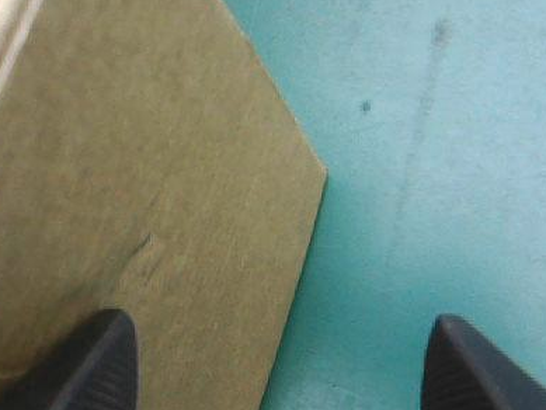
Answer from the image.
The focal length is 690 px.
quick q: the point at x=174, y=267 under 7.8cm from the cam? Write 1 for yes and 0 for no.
0
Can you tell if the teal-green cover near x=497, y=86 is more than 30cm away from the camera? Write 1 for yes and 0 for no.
0
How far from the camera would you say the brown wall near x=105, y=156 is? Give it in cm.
10.6cm
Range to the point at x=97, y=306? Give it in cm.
11.9cm
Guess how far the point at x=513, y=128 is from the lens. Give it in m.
0.245m
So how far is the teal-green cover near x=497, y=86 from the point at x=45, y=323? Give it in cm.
19.2cm
